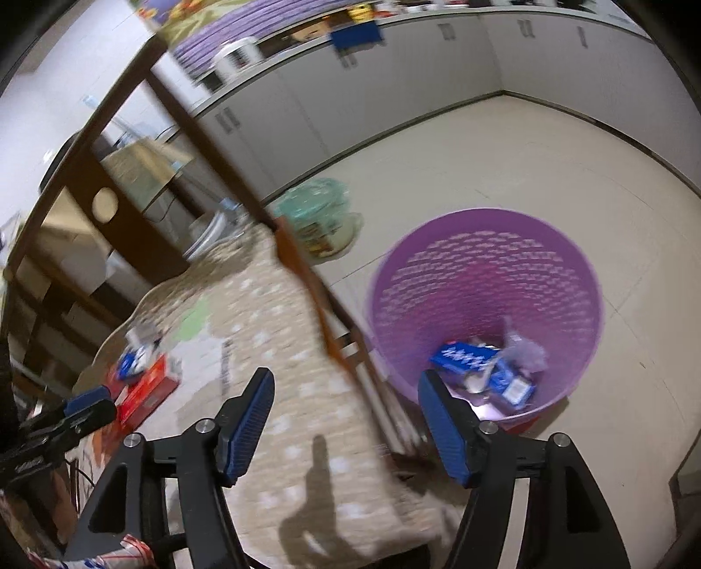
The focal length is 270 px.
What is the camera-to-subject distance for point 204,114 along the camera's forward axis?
3.378ft

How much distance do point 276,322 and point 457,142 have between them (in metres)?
1.40

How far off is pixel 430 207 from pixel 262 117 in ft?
3.40

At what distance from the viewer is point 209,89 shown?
1.29 meters

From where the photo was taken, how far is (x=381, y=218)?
39.57 inches

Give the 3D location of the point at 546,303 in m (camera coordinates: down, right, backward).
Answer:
(0.001, 0.231, -0.247)

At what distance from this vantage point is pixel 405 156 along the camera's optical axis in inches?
48.65

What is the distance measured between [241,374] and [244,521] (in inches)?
5.48

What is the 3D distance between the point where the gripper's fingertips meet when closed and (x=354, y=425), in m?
0.05

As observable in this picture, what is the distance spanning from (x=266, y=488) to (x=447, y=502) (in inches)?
18.05

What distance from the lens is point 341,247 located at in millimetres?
979

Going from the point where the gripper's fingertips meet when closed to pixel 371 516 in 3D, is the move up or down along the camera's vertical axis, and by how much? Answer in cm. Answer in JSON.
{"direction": "down", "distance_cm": 8.8}

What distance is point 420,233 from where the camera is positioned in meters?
0.27

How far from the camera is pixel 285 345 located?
0.23 m

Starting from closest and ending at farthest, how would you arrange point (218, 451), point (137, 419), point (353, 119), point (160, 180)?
point (218, 451) → point (137, 419) → point (160, 180) → point (353, 119)

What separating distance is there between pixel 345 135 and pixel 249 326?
1.53 m

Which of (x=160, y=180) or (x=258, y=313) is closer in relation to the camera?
(x=258, y=313)

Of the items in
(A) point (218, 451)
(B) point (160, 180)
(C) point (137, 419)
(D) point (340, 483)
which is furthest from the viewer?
(B) point (160, 180)

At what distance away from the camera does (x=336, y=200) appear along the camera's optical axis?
0.86 metres

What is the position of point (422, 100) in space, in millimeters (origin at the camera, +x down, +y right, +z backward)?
(-1306, 498, -1331)

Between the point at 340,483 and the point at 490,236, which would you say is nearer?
the point at 340,483

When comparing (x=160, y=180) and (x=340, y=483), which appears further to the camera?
(x=160, y=180)

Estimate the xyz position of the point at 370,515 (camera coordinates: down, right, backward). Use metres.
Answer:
(0.124, 0.014, -0.120)

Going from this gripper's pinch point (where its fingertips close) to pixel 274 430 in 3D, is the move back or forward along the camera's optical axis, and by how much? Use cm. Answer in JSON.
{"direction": "forward", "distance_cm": 5.7}

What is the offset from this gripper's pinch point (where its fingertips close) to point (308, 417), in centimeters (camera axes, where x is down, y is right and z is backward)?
(4.5, -2.7, -4.8)

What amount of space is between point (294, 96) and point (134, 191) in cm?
102.8

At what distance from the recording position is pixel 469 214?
257mm
